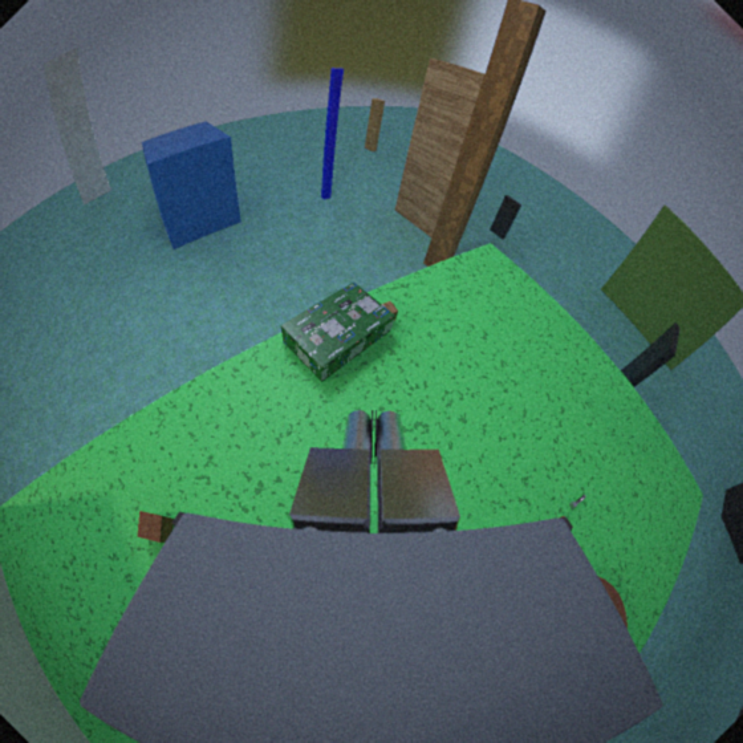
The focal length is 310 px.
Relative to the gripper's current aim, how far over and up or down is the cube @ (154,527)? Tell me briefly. Adjust 220 millimetres left and 150 millimetres down.
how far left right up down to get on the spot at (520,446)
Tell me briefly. Correction is 194 millimetres right and 140 millimetres down.
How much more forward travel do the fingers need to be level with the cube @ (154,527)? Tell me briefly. 38 millimetres forward.
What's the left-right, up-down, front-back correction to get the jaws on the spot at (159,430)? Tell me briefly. To get to the spot at (159,430): 257 millimetres left, 95 millimetres down and 140 millimetres forward.
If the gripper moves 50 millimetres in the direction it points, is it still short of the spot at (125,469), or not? yep
